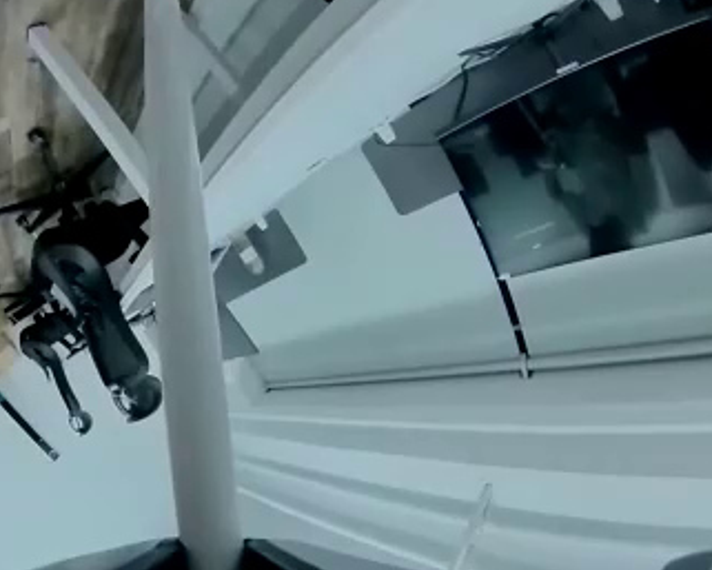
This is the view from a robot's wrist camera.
Farther one, the long handle at (180, 249) or the spot at pixel (291, 400)? the spot at pixel (291, 400)
How far into the scene is the spot at pixel (12, 236), counting from the camera? Round it. 116 centimeters
Looking at this photo, is the spot at pixel (453, 451) farther from the camera than the spot at pixel (222, 524)? yes
